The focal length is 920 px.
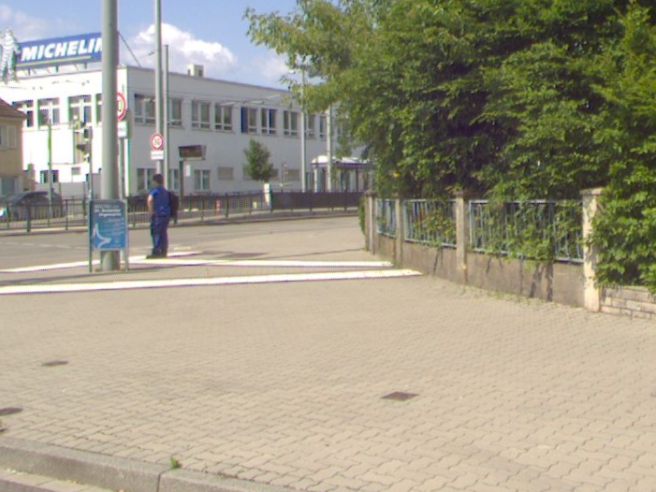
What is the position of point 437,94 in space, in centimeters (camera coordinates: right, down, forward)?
(154, -203, 1263)

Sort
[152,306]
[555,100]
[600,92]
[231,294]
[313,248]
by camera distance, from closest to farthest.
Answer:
[600,92]
[555,100]
[152,306]
[231,294]
[313,248]

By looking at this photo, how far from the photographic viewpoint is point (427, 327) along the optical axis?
8.97 metres

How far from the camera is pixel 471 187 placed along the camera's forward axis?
41.0 feet

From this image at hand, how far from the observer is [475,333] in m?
8.42

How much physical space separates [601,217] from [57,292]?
802cm

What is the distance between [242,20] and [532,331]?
9110mm

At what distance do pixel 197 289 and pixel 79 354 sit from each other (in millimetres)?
4872

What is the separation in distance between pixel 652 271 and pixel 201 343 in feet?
14.1

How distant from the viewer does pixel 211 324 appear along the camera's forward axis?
9.80 meters

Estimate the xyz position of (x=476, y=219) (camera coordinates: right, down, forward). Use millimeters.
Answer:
(2026, -343, 12261)

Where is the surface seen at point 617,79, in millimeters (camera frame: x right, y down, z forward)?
(2845, -1570, 8696)

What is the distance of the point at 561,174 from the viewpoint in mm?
9903

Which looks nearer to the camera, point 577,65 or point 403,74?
point 577,65

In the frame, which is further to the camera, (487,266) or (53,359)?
(487,266)

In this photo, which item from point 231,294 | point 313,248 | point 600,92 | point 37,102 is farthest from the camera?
point 37,102

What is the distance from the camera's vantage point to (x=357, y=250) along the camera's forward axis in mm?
20446

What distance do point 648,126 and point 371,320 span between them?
3.38 m

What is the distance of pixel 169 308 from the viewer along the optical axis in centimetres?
1126

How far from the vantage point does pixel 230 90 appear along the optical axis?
7567cm

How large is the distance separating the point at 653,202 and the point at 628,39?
1556 millimetres

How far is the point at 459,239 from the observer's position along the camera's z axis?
12.5m

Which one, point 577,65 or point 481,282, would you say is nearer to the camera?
point 577,65
